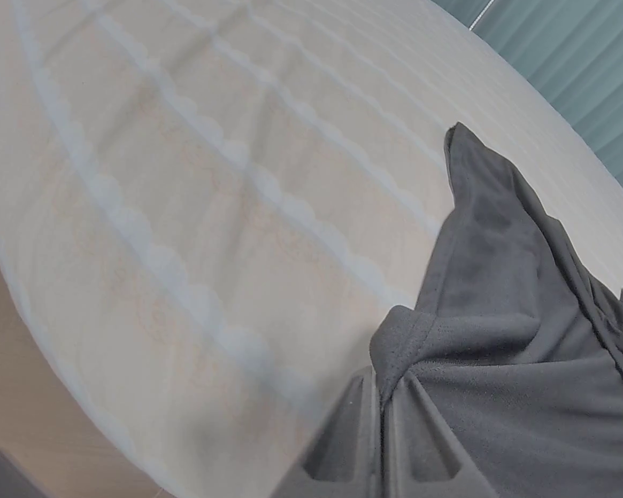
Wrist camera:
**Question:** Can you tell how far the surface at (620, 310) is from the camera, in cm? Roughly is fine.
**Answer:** about 20 centimetres

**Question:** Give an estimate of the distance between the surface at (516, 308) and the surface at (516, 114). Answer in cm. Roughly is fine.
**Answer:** about 50 centimetres

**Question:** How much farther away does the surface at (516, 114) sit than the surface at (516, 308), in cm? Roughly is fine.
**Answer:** about 27 centimetres

